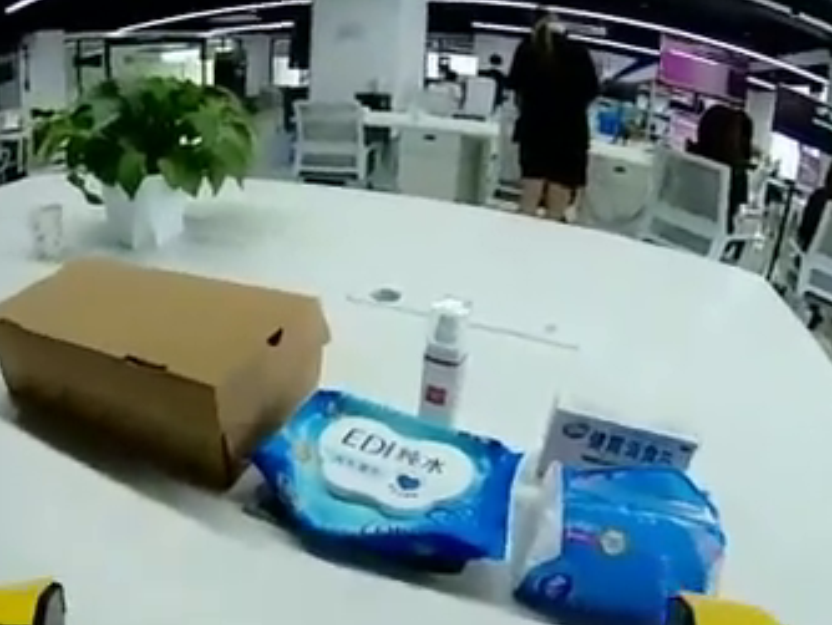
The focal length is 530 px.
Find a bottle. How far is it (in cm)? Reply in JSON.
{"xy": [449, 317], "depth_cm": 36.9}
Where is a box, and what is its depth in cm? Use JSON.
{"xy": [183, 367], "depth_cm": 33.8}
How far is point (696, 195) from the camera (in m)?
2.115
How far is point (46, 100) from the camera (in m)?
5.084
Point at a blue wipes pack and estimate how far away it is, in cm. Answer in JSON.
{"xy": [372, 479], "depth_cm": 33.7}
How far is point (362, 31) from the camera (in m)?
5.005
